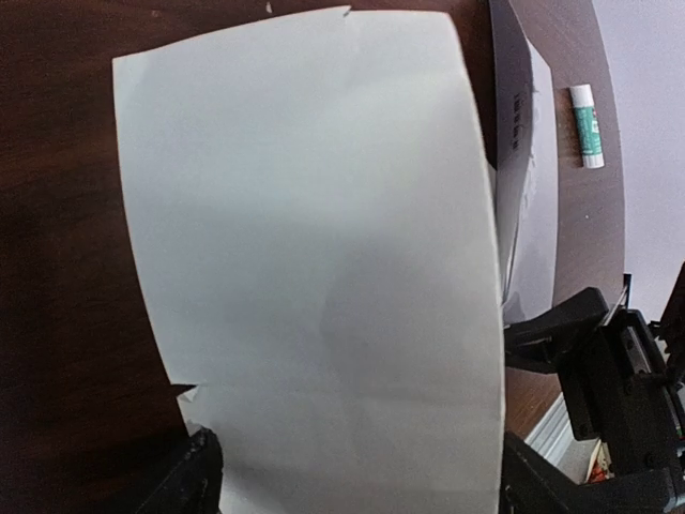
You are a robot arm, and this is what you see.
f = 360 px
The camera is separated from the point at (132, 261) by 0.081m.
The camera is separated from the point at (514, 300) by 0.215m.
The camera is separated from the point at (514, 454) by 0.078m.
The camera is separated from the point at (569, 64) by 0.311m.
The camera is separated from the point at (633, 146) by 0.542m.
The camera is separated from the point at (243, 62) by 0.087m.
